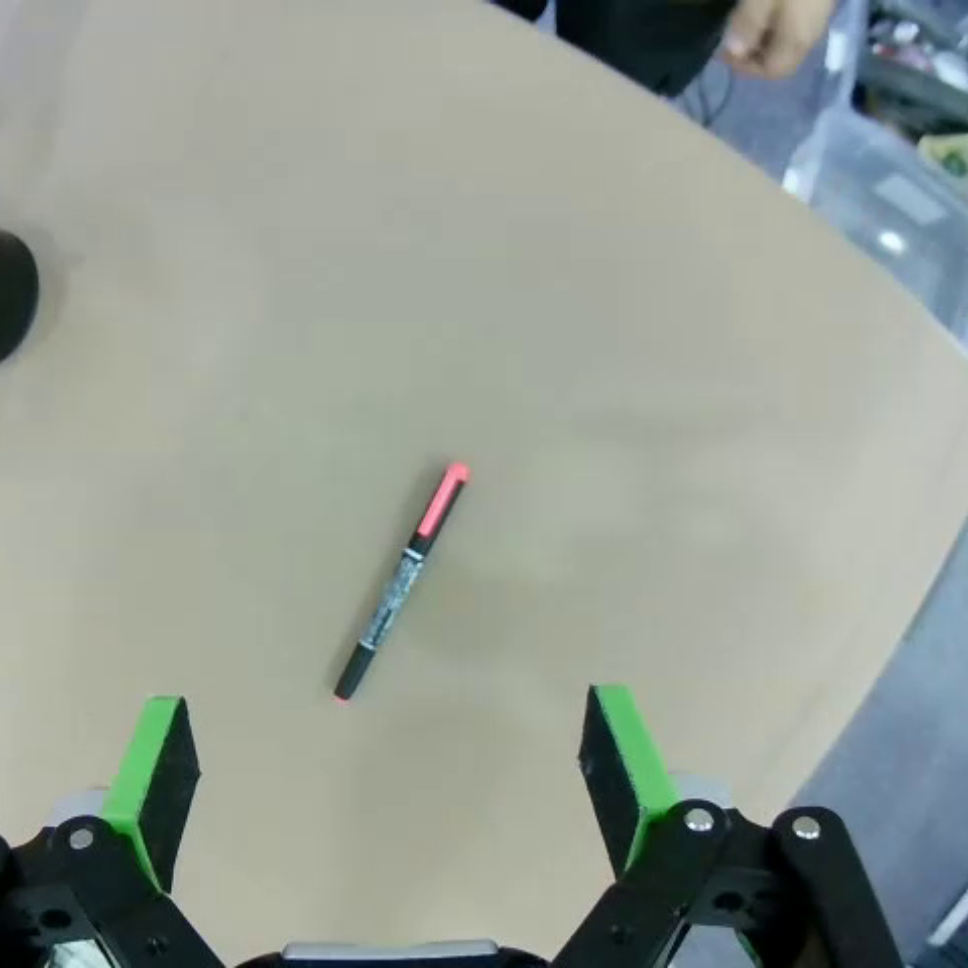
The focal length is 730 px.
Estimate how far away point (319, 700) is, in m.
0.380
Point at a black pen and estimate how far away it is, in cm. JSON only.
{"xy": [454, 478], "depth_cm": 34.9}
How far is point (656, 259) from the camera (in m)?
0.338
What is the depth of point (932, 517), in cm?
33.9
